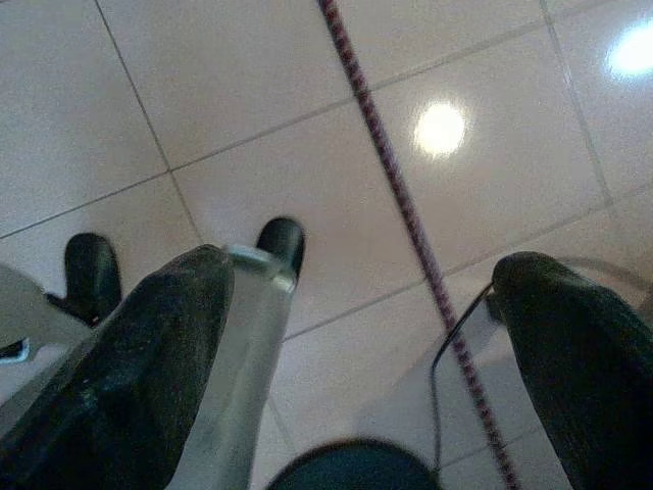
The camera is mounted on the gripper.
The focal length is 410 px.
Input: Would point (x=12, y=210) be more than 0.93 m from the camera in this shot?
1. Yes
2. No
Output: 2
Input: I need the actual distance from point (x=435, y=306) to point (x=359, y=298), not the on-screen one.
1. 0.271 m
2. 0.125 m
Output: 2
Input: Estimate the distance from the camera to point (x=379, y=118).
1. 0.133 m
2. 1.345 m
3. 0.621 m
4. 0.287 m
Output: 3
Input: Are the camera and point (x=91, y=56) more than 0.8 m apart?
1. No
2. Yes
Output: 1
Input: Say whether point (x=380, y=168) is located less than 1 m from the camera that shot this.
1. No
2. Yes
Output: 2
Input: Point (x=380, y=168) and point (x=488, y=23): distance?
1. 0.589 m
2. 2.596 m
3. 0.280 m
4. 1.236 m
Output: 3
Input: How far apart are point (x=91, y=56) and point (x=379, y=118) in real space, point to point?
1. 0.428 m
2. 0.835 m
Output: 1
Input: What's the camera's distance to point (x=435, y=306)?
1. 0.971 m
2. 0.661 m
Output: 2
